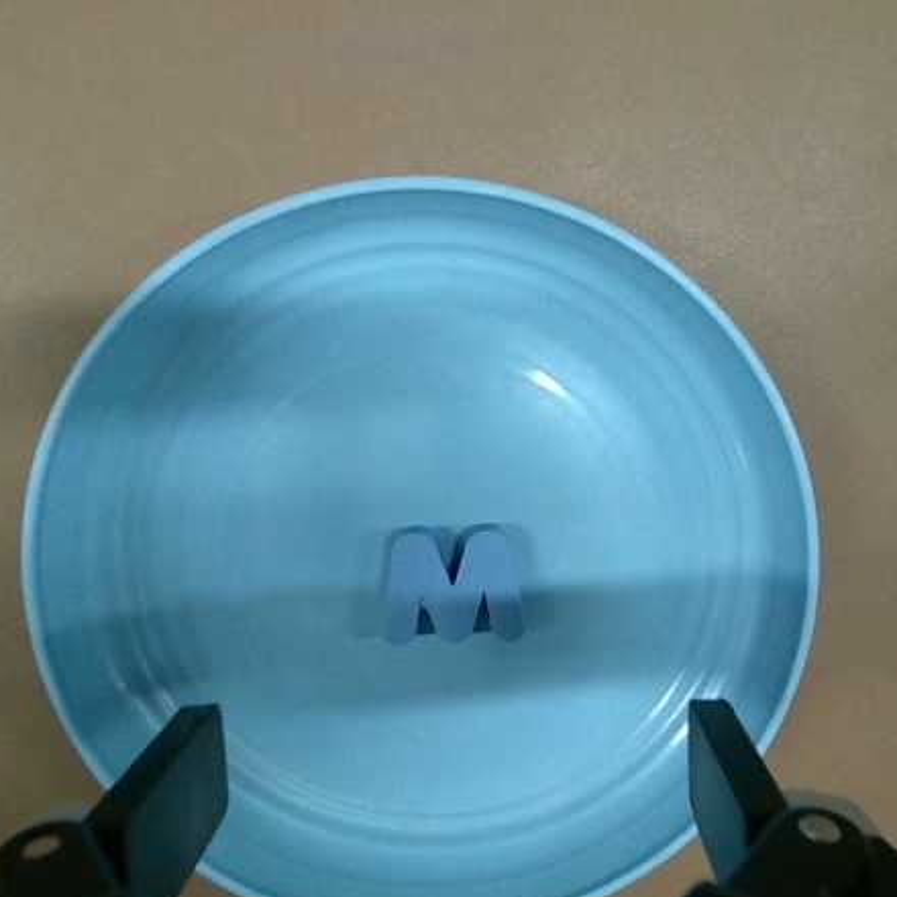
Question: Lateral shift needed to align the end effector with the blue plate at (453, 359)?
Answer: Left by 4 millimetres

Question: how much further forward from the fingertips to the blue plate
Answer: 55 millimetres

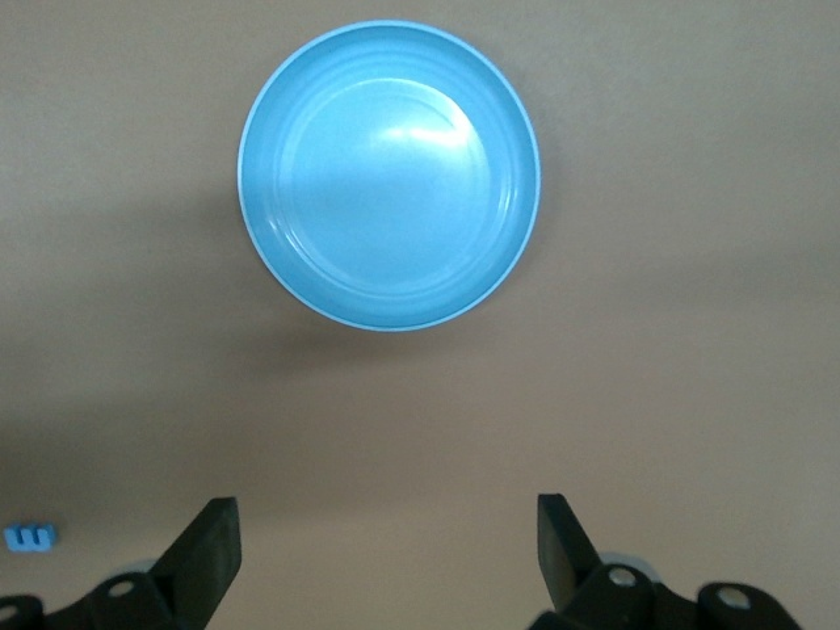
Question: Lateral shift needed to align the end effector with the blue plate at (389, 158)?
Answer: Left by 10 millimetres

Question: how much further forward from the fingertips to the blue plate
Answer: 202 millimetres

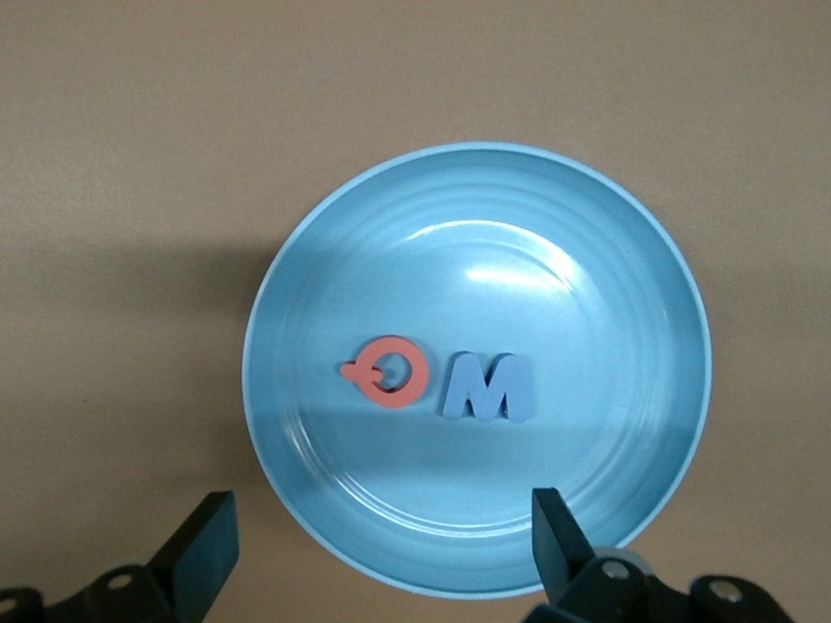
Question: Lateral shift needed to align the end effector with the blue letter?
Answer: Right by 51 millimetres

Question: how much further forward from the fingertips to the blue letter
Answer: 65 millimetres

